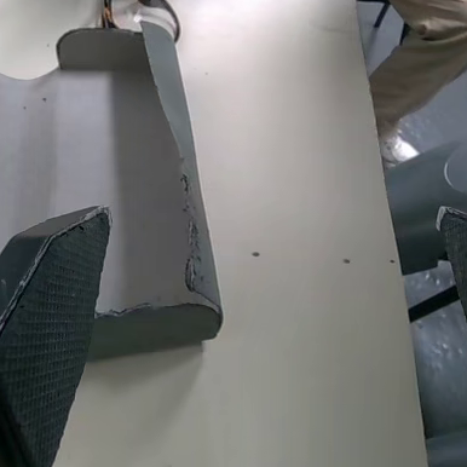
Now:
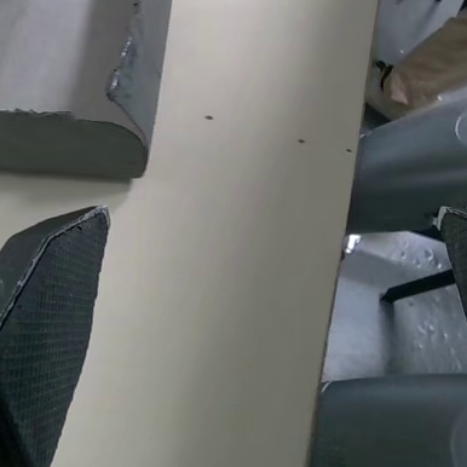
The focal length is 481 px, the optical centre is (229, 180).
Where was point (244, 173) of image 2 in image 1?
[306, 308]
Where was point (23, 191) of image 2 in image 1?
[106, 380]
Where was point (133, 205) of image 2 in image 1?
[215, 365]
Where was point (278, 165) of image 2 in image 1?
[333, 291]
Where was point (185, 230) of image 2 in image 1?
[270, 384]
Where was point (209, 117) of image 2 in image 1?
[256, 254]
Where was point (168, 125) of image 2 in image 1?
[222, 273]
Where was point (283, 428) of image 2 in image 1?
out of view
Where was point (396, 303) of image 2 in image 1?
hidden
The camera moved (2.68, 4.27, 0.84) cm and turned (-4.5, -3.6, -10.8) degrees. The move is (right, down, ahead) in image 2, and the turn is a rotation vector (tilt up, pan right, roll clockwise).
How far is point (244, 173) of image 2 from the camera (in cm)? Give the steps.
Match in image 1: (306, 308)
Lens distortion: small
Without the rotation = (306, 308) rotated by (4.5, 3.6, 10.8) degrees = (314, 284)
Shift in y = 284 − 173 = 111 px
Pixels from centre = 284 − 180 = 104 px
Depth = (focal length × move down − pixels from centre × move ahead) ÷ shift = (481 × 4.27 − 104 × 0.84) ÷ 111 = (2053.87 − 87.36) ÷ 111 = 1966.51 ÷ 111 = 17.7 cm
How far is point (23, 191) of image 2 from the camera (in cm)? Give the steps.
Match in image 1: (106, 380)
Lens distortion: small
Without the rotation = (106, 380) rotated by (4.5, 3.6, 10.8) degrees = (110, 312)
Shift in y = 312 − 191 = 121 px
Pixels from centre = 312 − 180 = 132 px
Depth = (focal length × move down − pixels from centre × move ahead) ÷ shift = (481 × 4.27 − 132 × 0.84) ÷ 121 = (2053.87 − 110.88) ÷ 121 = 1942.99 ÷ 121 = 16.1 cm
